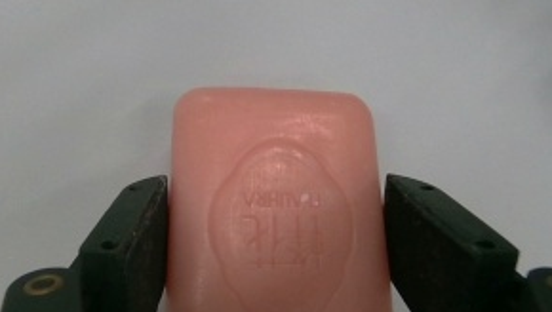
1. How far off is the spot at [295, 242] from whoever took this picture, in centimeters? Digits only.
8.4
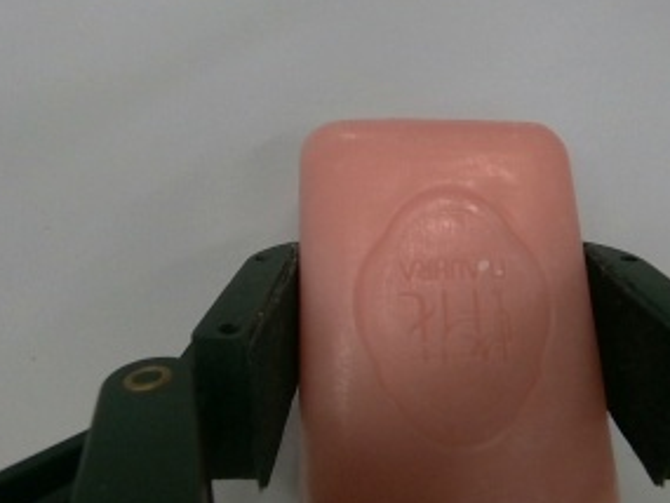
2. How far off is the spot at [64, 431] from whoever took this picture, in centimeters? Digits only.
11.0
